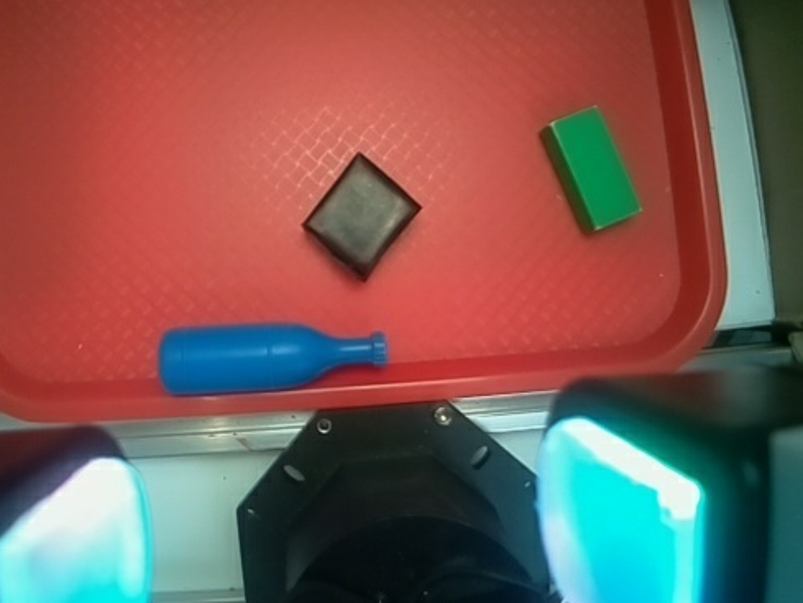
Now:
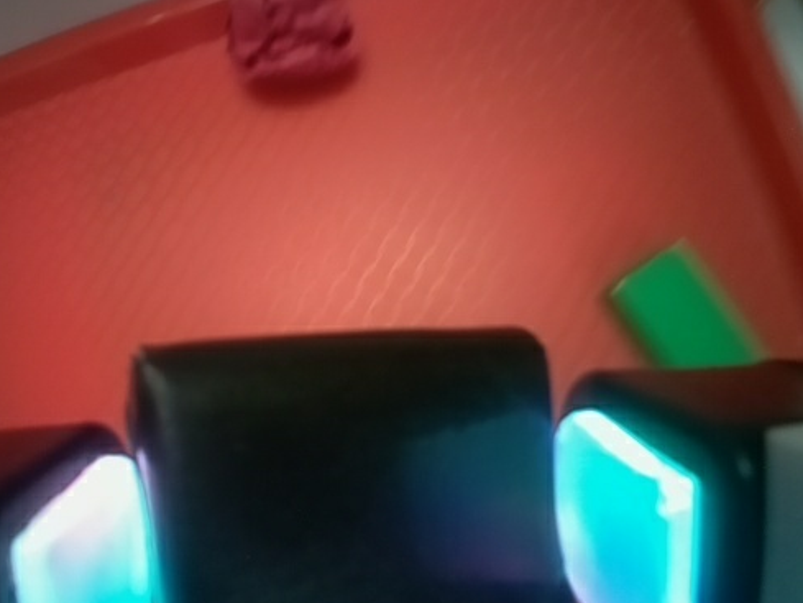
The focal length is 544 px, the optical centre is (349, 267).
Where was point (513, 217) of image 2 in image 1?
[491, 73]
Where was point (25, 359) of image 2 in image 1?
[114, 100]
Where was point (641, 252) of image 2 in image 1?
[569, 114]
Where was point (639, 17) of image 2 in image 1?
out of view
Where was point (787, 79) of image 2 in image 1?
[690, 23]
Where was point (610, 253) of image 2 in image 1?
[549, 111]
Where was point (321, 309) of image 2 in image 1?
[348, 106]
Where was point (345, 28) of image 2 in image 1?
out of view
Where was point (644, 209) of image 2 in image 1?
[577, 87]
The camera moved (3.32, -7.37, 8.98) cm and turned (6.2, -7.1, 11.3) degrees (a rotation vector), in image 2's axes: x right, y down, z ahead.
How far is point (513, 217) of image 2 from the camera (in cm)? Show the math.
Same point in image 1: (491, 73)
Lens distortion: small
With the camera's turn undone = (491, 73) rotated by (-6.2, 7.1, -11.3) degrees = (523, 101)
Disparity in y = 101 − 217 = -116 px
Pixels from centre = 101 − 267 = -166 px
Depth = (focal length × move down − pixels from centre × move ahead) / disparity = (544 × (-7.37) − (-166) × 8.98) / (-116) = (-4009.28 − (-1490.68)) / (-116) = -2518.6 / (-116) = 21.7 cm
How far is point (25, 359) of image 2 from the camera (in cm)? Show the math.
Same point in image 1: (114, 100)
Lens distortion: too large to triangulate
Depth ≈ 22.2 cm
